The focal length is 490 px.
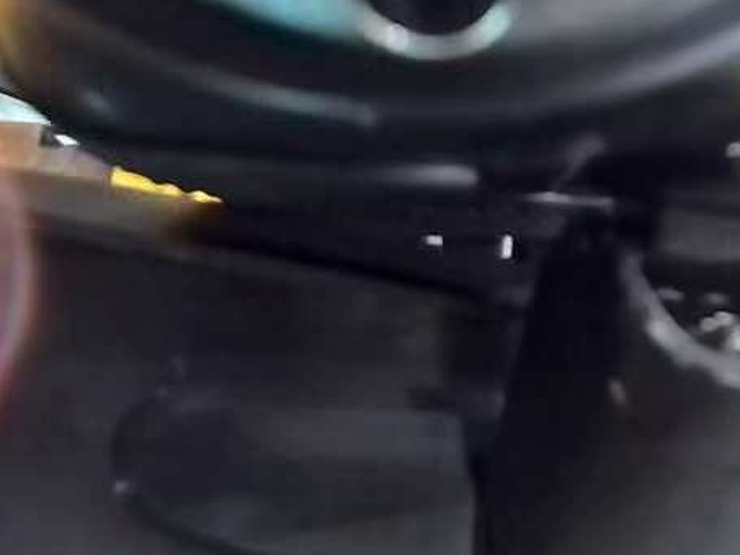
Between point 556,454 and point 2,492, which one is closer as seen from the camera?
point 556,454

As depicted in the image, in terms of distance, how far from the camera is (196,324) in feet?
0.31

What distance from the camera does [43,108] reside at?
6.3cm

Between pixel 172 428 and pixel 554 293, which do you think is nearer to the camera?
pixel 554 293

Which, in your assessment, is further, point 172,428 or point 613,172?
point 172,428

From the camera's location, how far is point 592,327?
0.190 ft

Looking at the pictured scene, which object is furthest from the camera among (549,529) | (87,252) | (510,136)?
(87,252)

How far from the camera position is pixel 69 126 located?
63mm

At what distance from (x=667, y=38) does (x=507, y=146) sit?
0.053 ft

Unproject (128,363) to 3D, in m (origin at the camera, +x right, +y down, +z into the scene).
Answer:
(-0.045, 0.017, 0.098)

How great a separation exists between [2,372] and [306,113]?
0.09 m

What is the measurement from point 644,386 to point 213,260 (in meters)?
0.07

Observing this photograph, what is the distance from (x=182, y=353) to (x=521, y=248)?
6.5 cm

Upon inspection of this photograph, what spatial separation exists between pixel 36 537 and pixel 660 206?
0.13 metres

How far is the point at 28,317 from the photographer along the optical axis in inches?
3.79

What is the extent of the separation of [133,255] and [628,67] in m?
0.08

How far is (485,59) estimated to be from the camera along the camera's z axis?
0.151ft

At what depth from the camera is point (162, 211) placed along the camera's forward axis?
90 millimetres

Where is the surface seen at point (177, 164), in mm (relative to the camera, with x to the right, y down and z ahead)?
(-22, -13, 61)

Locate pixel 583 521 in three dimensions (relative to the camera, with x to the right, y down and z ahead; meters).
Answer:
(0.031, 0.035, 0.064)

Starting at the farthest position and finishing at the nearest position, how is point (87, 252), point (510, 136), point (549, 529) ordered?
point (87, 252) → point (549, 529) → point (510, 136)

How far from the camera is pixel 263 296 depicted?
0.09 meters

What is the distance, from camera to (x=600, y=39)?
0.140ft
